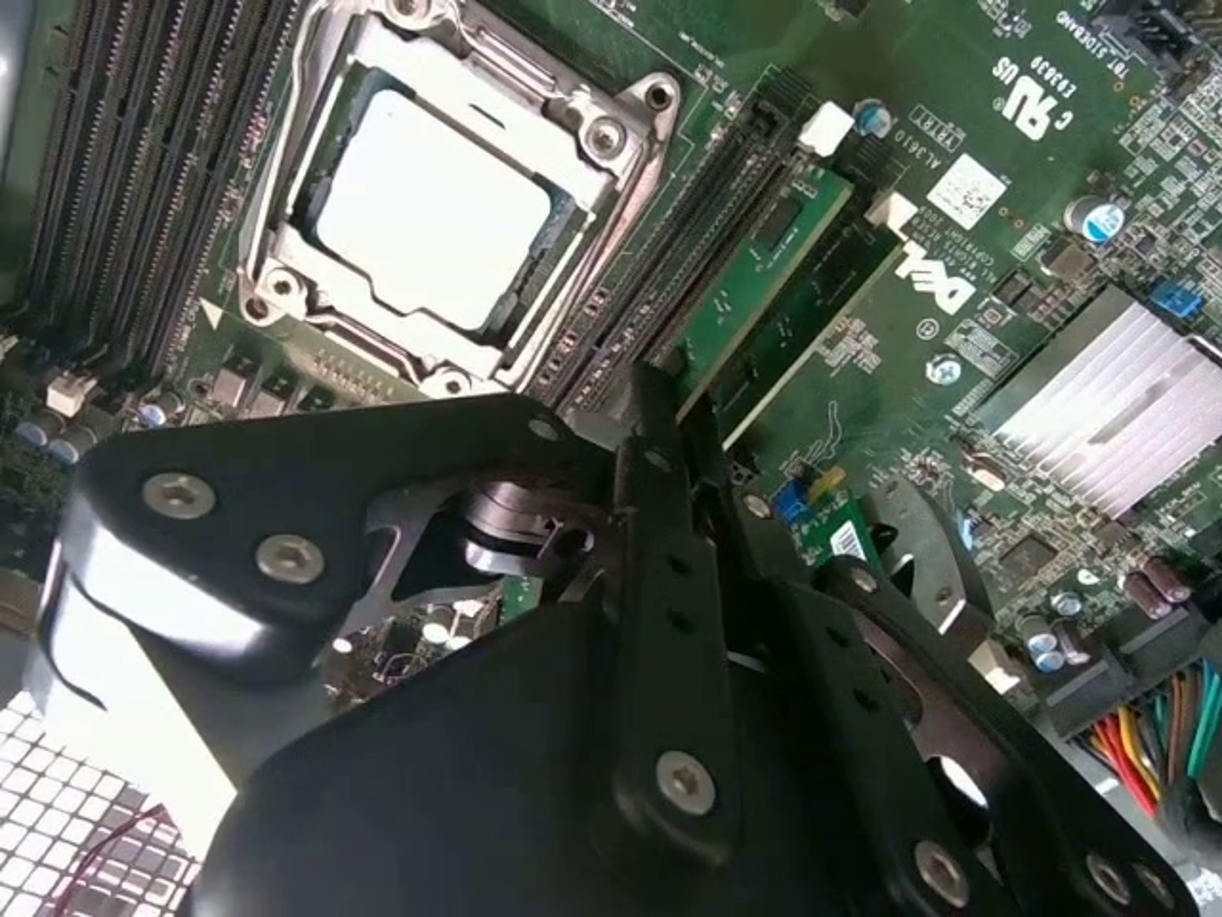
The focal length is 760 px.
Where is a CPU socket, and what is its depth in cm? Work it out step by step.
Position in the image: (455, 182)
Edges: (277, 134), (609, 257)
Size in pixels = √((609 − 277)² + (257 − 134)²) = 354 px
Actual size ≈ 7.8 cm
Distance from the camera = focal length × actual size / size in pixels = 760 × 7.8 / 354 = 16.7 cm
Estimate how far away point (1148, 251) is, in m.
0.168
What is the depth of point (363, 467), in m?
0.091
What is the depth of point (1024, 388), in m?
0.179
